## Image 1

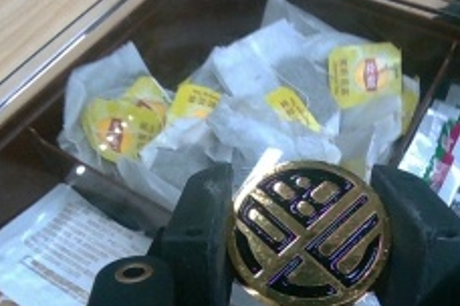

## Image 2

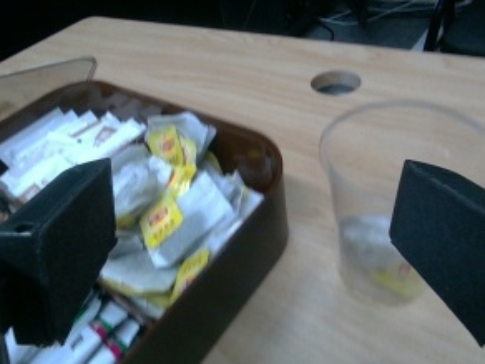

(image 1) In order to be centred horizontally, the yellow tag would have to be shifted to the left.
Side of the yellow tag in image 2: left.
